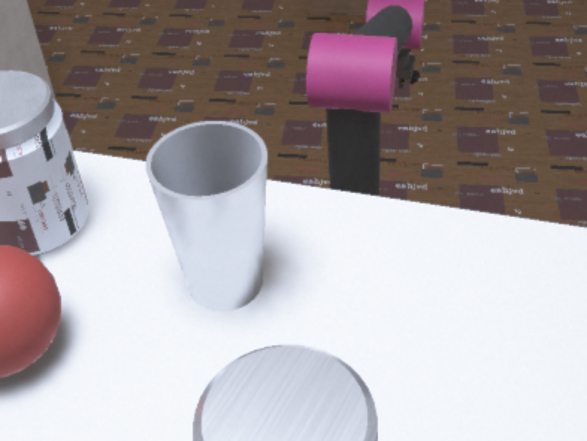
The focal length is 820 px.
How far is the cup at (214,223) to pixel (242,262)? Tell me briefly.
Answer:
43 mm or so.
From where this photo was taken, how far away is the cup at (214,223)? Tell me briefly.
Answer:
That's 445 mm.
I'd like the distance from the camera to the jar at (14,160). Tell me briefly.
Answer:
Looks like 490 mm.
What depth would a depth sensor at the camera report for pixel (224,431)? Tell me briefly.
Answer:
Roughly 326 mm.
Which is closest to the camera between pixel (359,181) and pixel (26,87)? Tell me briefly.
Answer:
It's pixel (26,87).
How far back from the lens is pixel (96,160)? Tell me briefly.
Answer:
Looks like 621 mm.
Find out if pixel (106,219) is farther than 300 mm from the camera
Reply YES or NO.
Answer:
YES.
